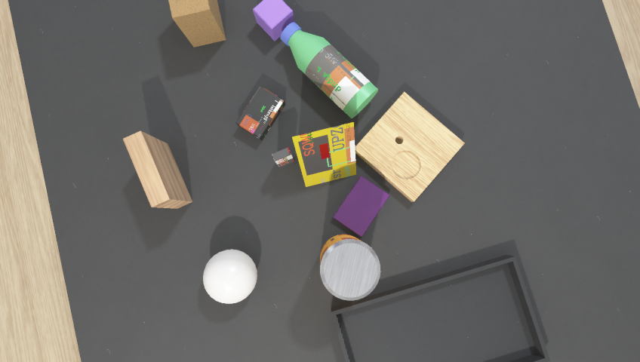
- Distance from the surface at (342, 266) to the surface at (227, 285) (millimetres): 149 mm
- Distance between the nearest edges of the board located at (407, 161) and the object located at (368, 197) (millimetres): 14 mm
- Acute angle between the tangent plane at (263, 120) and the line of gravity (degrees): 90 deg
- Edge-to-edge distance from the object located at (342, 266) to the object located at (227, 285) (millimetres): 83 mm
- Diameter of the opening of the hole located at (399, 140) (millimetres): 11 mm
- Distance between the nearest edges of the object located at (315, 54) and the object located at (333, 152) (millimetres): 25 mm
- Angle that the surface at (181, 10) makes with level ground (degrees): 1 deg
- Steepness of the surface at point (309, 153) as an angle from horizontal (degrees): 64 deg
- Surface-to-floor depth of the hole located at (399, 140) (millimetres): 14 mm
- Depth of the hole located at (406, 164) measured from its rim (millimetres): 4 mm
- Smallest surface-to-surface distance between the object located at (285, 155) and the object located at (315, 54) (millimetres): 91 mm
